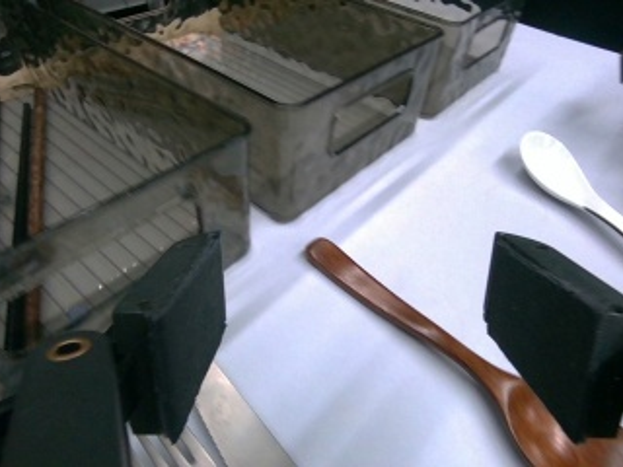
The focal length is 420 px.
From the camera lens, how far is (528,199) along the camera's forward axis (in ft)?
0.927

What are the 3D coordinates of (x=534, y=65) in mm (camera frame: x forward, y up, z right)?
(433, 176, 232)

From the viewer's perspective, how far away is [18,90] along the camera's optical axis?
327 millimetres

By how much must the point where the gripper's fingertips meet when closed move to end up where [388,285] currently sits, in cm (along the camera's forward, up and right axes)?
(11.1, -2.0, 2.9)

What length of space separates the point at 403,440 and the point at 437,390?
28 millimetres

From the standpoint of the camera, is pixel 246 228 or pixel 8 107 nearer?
pixel 246 228

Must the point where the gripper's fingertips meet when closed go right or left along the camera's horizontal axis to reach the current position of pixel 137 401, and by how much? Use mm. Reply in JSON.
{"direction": "left", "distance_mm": 40}

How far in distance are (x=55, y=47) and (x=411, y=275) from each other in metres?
0.263

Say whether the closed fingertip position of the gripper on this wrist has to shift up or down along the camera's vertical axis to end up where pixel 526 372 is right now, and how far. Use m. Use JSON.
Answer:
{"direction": "down", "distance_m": 0.021}

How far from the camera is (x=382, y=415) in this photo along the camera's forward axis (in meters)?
0.177

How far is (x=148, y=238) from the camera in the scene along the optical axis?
23.2cm

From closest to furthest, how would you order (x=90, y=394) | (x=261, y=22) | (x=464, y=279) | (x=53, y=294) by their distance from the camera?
(x=90, y=394) < (x=53, y=294) < (x=464, y=279) < (x=261, y=22)

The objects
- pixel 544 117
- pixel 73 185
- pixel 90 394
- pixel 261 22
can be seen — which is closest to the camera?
pixel 90 394

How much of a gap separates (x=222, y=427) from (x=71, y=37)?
0.233 meters

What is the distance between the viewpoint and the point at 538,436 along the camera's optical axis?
16.3 centimetres

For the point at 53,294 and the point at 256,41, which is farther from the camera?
the point at 256,41

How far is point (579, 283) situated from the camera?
0.243 feet

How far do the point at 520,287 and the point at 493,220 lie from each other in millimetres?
195

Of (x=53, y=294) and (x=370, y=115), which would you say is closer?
(x=53, y=294)

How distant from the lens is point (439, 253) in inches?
9.55

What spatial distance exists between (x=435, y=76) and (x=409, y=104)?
0.050m

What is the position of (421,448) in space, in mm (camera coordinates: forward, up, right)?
(169, -87, 44)

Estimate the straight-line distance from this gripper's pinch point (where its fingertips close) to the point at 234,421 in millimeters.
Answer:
96

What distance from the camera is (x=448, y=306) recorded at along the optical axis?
0.218 meters

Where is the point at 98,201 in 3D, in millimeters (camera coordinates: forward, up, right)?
(250, 19, -125)

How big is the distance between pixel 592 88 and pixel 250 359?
0.422 meters

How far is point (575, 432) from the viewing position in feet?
0.238
